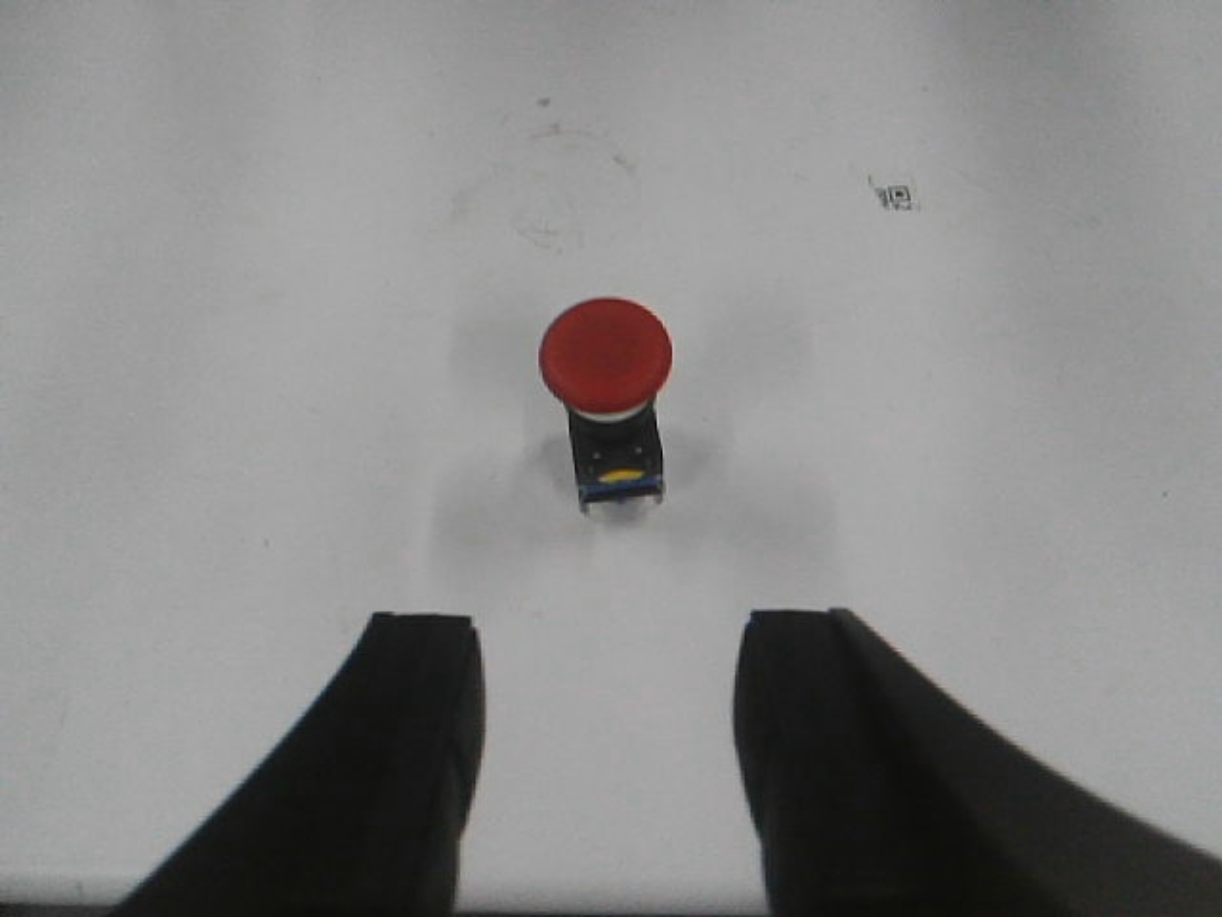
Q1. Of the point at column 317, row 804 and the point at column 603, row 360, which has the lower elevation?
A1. The point at column 603, row 360

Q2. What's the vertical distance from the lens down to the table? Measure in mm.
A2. 308 mm

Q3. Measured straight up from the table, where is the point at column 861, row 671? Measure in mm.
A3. 212 mm

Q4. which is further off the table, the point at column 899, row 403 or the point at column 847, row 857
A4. The point at column 847, row 857

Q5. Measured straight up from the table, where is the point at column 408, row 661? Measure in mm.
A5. 211 mm

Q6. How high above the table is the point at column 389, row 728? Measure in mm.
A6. 218 mm

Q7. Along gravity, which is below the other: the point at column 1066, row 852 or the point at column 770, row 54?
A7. The point at column 770, row 54

